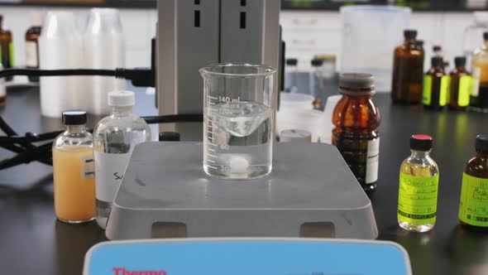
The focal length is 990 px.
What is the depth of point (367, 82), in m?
1.027
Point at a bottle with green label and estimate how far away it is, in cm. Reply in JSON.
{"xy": [418, 187], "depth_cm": 93.7}
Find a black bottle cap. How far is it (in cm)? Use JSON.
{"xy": [356, 81], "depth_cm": 102.6}
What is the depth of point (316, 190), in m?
0.812
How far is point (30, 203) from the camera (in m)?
1.039
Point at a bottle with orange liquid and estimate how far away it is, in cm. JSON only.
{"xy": [74, 171], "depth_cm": 96.1}
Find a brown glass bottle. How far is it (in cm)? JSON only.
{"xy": [358, 127], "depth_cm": 103.8}
